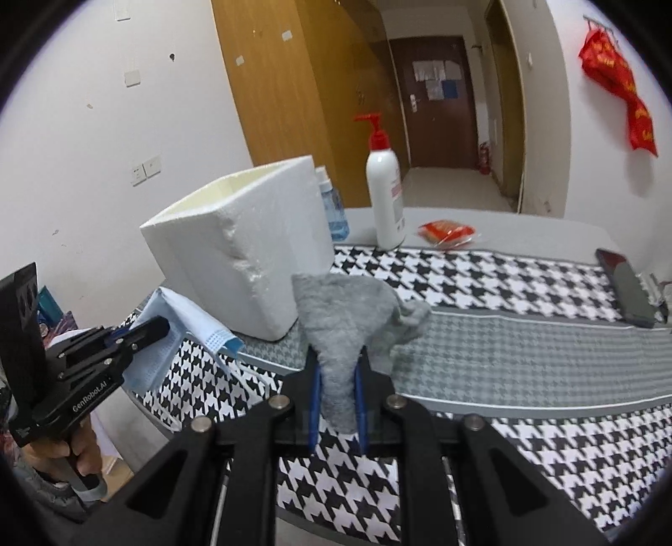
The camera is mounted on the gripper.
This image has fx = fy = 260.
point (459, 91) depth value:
2.408 m
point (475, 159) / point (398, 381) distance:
3.833 m
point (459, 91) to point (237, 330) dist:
3.825 m
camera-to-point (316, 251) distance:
0.330 m
